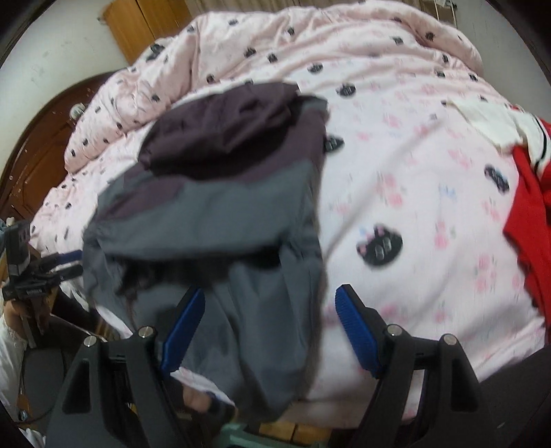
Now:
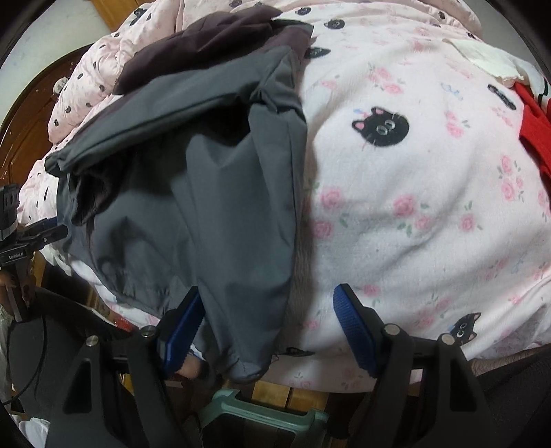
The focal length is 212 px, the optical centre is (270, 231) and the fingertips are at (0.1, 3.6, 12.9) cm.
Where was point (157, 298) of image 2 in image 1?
[196, 361]
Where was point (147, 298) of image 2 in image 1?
[188, 361]
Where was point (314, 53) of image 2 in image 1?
[330, 147]
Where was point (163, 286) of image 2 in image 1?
[202, 352]
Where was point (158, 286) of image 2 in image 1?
[198, 352]
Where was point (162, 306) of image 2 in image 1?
[199, 367]
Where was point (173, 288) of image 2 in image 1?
[210, 355]
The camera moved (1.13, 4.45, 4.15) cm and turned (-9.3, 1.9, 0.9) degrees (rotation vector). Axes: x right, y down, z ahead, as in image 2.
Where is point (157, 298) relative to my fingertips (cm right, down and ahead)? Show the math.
Match in image 1: (196, 361)
Lens distortion: significant, but it mostly cancels in the depth
Corrected for the turn = (196, 361) rotated by (9.3, -1.9, -0.9) degrees = (196, 320)
Disparity in x = 196 - 157 = 39 px
Pixels from centre = 196 - 270 = -74 px
Depth = (focal length · move right - pixels from centre · move ahead) / disparity = (212 · 1.13 - (-74) · 4.15) / 39 = (239.56 - (-307.1)) / 39 = 546.66 / 39 = 14.0 cm
Right of the camera ≈ -8.6 cm
Down from the camera ≈ 5.1 cm
Offset = (right, down, depth) - fingertips = (-8.6, 5.1, 14.0) - (0.1, 3.6, 12.9) = (-8.7, 1.5, 1.1) cm
Between the fingers? no
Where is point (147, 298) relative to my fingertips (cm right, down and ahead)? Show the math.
Match in image 1: (188, 361)
Lens distortion: significant, but it mostly cancels in the depth
Corrected for the turn = (188, 361) rotated by (9.3, -1.9, -0.9) degrees = (188, 320)
Disparity in x = 188 - 147 = 41 px
Pixels from centre = 188 - 270 = -82 px
Depth = (focal length · move right - pixels from centre · move ahead) / disparity = (212 · 1.13 - (-82) · 4.15) / 41 = (239.56 - (-340.3)) / 41 = 579.86 / 41 = 14.1 cm
Right of the camera ≈ -9.6 cm
Down from the camera ≈ 5.2 cm
Offset = (right, down, depth) - fingertips = (-9.6, 5.2, 14.1) - (0.1, 3.6, 12.9) = (-9.7, 1.6, 1.2) cm
Between the fingers? no
